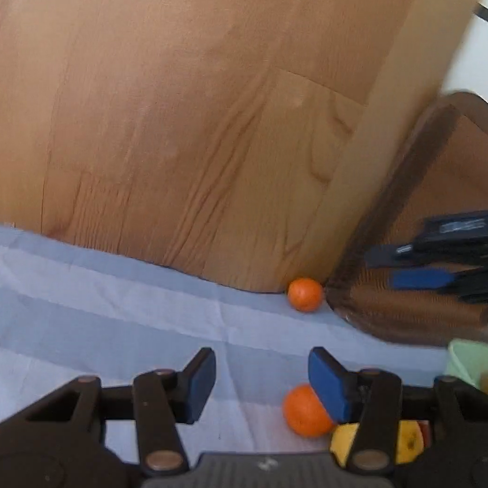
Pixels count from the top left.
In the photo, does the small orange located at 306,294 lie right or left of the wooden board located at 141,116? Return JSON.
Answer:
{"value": "right"}
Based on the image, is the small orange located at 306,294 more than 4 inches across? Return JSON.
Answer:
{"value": false}
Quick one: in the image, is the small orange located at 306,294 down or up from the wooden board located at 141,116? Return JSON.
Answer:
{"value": "down"}
